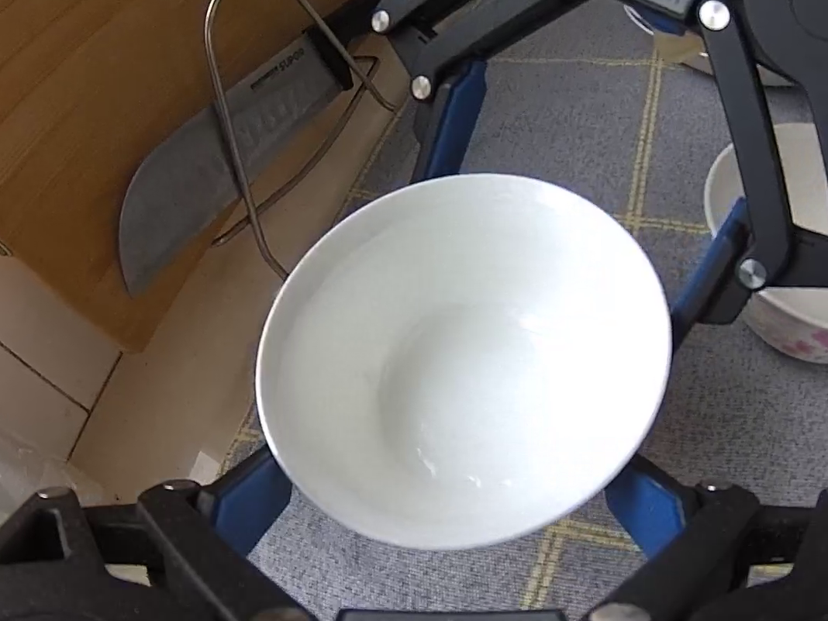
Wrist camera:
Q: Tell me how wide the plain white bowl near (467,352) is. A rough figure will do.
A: About 10 centimetres.
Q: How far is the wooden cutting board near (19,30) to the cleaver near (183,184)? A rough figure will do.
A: About 11 centimetres, straight-line.
